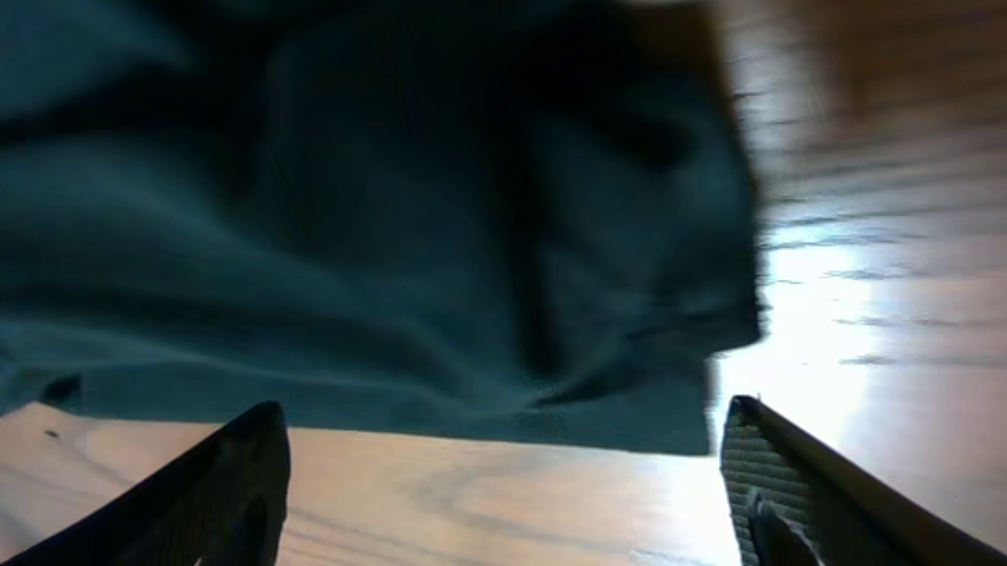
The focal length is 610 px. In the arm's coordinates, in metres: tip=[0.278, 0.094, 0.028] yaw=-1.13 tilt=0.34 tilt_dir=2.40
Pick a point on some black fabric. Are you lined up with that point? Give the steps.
Black fabric: pixel (316, 172)
Where the gripper would land: (556, 308)
Offset right in the picture ≈ -0.052 m
Offset up in the picture ≈ 0.023 m
Picture right, in the arm's axes = (cos(yaw), sin(yaw)) = (cos(-1.13), sin(-1.13)) = (0.427, -0.904)
Picture up, in the arm's axes = (-sin(yaw), cos(yaw)) = (0.904, 0.427)
Move = offset right · picture right + offset up · picture up = -0.052 · (0.427, -0.904) + 0.023 · (0.904, 0.427) = (-0.001, 0.057) m
New position = tip + move = (0.278, 0.094) + (-0.001, 0.057) = (0.277, 0.151) m
Distance to move = √((-0.001)² + 0.057²) = 0.057 m
Lined up (within 0.02 m)? 0.057 ≥ 0.02, so no
